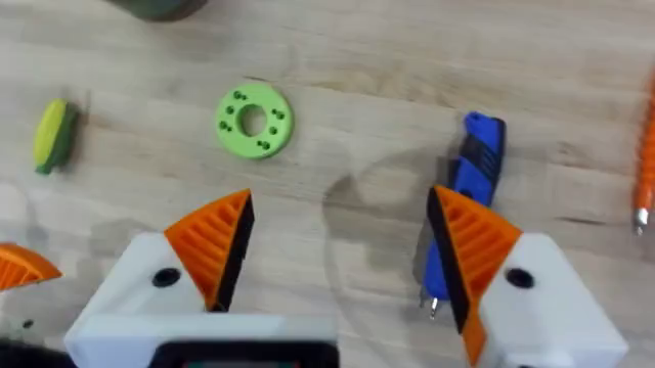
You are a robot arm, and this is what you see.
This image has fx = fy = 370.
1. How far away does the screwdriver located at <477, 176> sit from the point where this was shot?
388 mm.
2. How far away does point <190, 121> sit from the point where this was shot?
462 mm.
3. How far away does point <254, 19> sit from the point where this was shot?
453 mm.
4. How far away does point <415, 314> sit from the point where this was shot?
433 mm.
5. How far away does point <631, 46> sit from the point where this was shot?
406 mm.
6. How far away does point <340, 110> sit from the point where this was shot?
442 mm.
